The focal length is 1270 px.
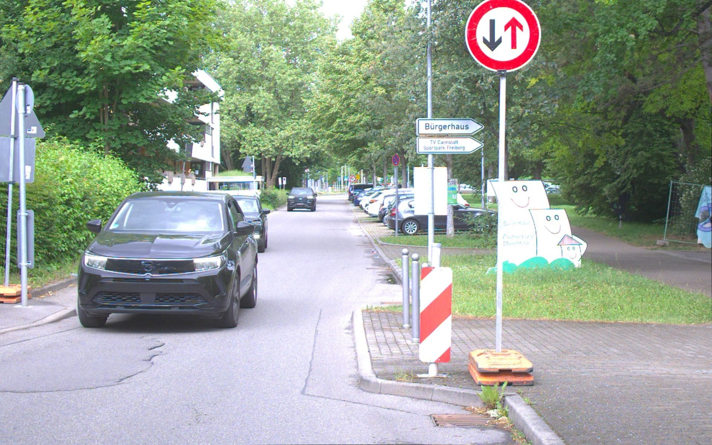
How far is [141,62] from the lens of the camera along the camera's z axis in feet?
102

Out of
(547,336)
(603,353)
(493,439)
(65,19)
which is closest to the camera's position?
(493,439)

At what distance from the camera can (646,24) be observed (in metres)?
26.9

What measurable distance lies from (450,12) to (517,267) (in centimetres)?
659

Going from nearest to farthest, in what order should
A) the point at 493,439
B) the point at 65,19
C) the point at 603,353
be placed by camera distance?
the point at 493,439, the point at 603,353, the point at 65,19

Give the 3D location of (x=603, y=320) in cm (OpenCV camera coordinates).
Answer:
(320, 131, 1632)

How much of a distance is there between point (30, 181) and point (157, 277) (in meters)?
3.30

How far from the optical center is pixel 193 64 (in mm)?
34376

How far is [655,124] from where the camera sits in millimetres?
47737

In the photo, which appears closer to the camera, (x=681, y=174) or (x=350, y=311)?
(x=350, y=311)

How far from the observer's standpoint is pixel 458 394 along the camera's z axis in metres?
9.63

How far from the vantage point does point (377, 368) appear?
10849 mm

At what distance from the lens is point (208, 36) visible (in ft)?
108

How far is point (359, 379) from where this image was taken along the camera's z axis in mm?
10832

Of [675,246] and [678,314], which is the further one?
[675,246]

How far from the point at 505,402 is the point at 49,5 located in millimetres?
24584

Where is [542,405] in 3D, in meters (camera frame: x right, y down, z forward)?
(1.31, 1.29, 8.80)

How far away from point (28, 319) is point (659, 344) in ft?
24.5

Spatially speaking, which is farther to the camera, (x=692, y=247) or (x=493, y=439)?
(x=692, y=247)

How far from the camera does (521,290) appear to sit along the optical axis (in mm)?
19778

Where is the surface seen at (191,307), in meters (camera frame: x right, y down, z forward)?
(-1.86, 1.02, 14.64)

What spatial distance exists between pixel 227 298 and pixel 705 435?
314 inches

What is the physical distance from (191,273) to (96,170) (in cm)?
1274
